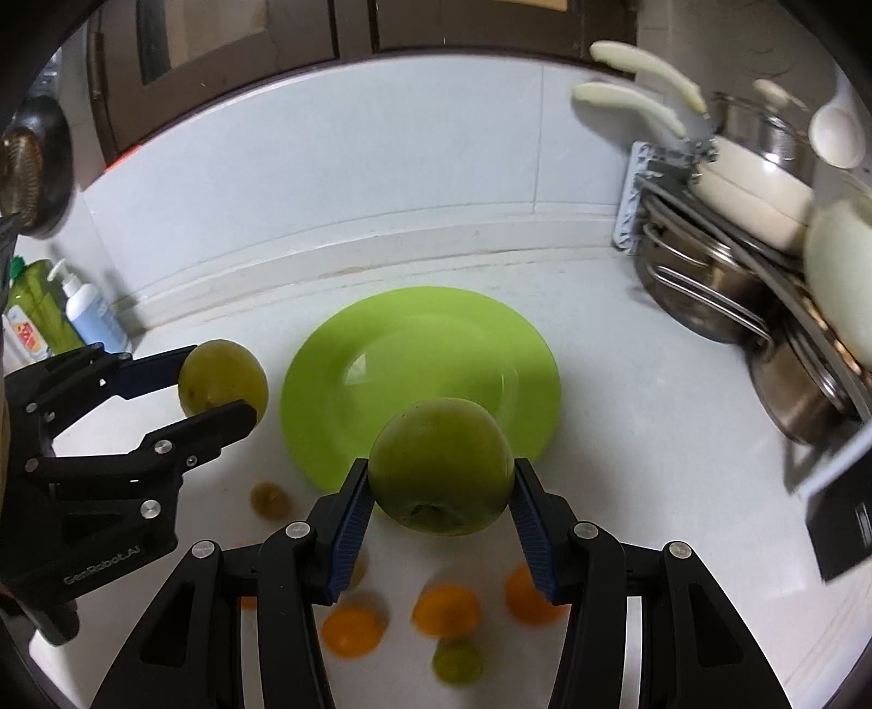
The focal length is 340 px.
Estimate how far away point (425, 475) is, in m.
0.092
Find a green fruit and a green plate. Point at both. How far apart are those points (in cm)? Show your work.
Green fruit: pixel (440, 461), depth ≈ 9.2 cm
Green plate: pixel (401, 348), depth ≈ 29.8 cm
Difference in the image plane ≈ 5.9 cm
Depth difference = 29.8 - 9.2 = 20.6 cm
Total distance = √(difference in the image plane² + depth difference²) = √(5.9² + 20.6²) = 21.4 cm
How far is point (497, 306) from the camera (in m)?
0.306
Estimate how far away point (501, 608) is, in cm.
16.6
